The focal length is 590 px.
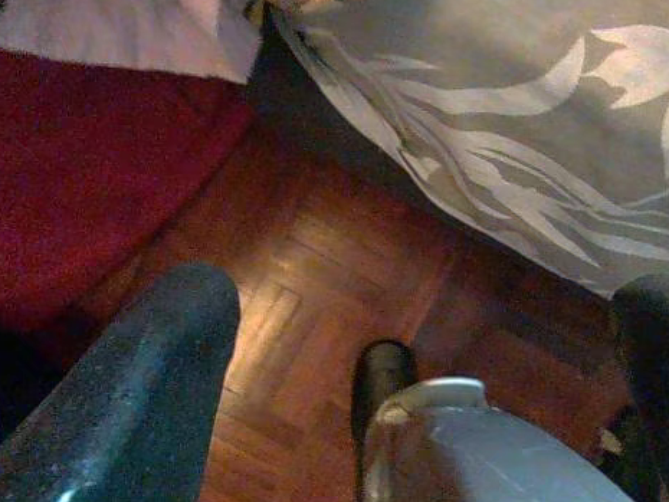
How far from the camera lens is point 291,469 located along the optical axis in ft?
2.06

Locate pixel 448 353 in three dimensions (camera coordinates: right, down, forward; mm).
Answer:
(125, 113, 623)

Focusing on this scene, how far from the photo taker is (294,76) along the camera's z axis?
1.221ft

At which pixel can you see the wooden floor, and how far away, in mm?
[311,297], 631 mm

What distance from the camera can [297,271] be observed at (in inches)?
24.94

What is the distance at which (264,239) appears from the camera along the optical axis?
638 mm

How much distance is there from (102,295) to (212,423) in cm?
60.4

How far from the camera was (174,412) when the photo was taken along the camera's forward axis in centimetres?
7.4

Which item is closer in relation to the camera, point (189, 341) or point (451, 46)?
point (189, 341)

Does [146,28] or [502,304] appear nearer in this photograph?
[146,28]

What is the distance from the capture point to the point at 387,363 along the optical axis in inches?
23.48

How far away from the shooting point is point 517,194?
1.029 feet

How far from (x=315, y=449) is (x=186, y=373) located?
58.6cm

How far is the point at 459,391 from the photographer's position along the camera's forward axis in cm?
34.0

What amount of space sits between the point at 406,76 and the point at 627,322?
0.20 metres

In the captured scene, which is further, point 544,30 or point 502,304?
point 502,304

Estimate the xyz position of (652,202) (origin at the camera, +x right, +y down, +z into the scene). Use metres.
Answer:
(0.151, -0.023, 0.260)

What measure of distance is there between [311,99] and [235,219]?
281 mm
